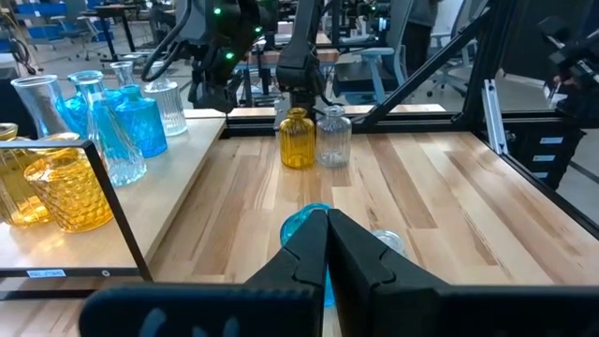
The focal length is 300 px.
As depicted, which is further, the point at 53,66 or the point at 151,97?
the point at 53,66

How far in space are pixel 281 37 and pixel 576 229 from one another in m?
1.623

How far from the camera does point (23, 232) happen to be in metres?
0.341

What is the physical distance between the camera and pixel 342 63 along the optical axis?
2329 millimetres

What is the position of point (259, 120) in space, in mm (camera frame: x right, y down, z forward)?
(-96, -117, 697)

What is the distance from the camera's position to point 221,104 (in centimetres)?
46.6

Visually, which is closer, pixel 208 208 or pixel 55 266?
pixel 55 266

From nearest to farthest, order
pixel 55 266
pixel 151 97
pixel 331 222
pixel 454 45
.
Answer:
pixel 331 222 → pixel 55 266 → pixel 151 97 → pixel 454 45

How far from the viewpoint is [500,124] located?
0.575 meters

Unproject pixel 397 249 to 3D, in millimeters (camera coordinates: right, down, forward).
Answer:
(84, 69, 265)

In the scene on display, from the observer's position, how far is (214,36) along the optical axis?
0.404 m

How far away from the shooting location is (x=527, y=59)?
335.4cm

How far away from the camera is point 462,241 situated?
373 millimetres

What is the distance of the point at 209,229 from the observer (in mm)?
408

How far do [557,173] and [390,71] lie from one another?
1503mm

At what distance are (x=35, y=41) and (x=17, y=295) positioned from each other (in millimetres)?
5951

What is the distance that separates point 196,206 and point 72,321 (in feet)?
0.644
